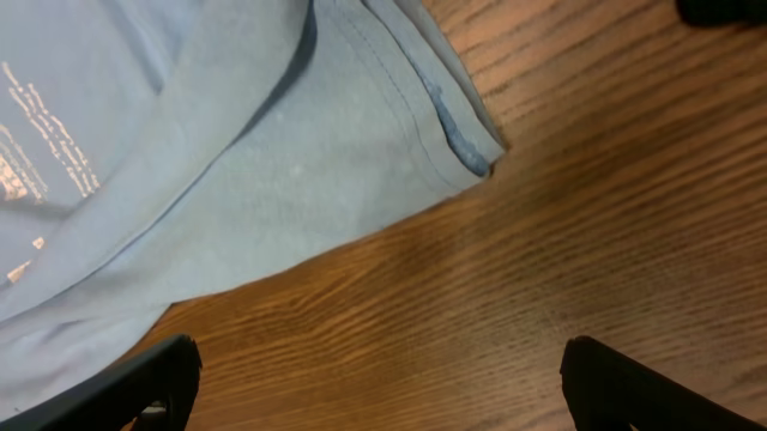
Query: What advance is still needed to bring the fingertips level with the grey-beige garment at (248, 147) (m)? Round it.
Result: 0.12 metres
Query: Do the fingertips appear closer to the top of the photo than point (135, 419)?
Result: yes
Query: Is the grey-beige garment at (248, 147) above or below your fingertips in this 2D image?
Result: above
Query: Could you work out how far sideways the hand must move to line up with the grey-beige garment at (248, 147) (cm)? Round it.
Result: 7 centimetres to the left
